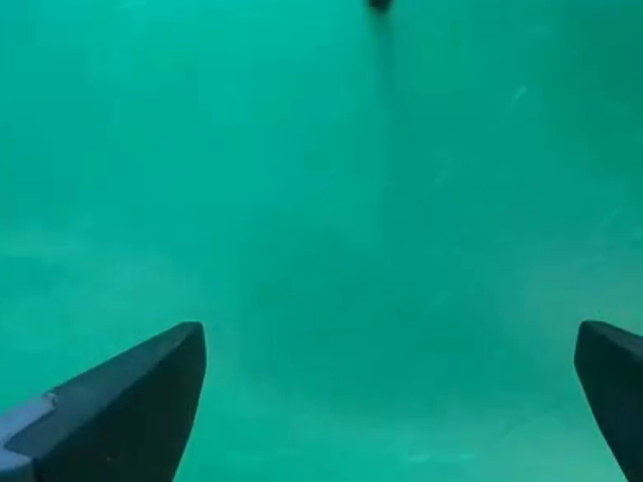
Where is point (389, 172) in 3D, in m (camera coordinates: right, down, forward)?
(0.035, -0.034, 0.269)

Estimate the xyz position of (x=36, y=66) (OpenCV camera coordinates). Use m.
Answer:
(-0.150, -0.092, 0.294)

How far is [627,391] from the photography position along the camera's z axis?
0.088m

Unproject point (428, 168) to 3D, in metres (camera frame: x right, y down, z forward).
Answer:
(0.054, -0.036, 0.267)

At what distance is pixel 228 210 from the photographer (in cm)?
27.6

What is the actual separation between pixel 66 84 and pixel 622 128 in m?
0.287

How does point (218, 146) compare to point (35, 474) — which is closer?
point (35, 474)

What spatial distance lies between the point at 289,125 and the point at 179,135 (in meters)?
0.057

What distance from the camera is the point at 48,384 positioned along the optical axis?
27.7 centimetres

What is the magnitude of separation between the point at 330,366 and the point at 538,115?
0.163 metres

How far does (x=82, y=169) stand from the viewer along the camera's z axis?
286 millimetres

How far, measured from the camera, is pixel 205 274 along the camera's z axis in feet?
0.899

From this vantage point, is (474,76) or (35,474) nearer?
(35,474)

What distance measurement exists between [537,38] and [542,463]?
0.211m

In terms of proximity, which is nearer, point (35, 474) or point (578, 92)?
point (35, 474)

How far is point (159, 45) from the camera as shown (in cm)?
28.8

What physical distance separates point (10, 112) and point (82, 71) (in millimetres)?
44

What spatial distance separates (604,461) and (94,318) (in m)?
0.263

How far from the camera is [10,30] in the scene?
29.7 cm

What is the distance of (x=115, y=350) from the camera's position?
0.903 feet

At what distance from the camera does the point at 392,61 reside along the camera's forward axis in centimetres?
27.4
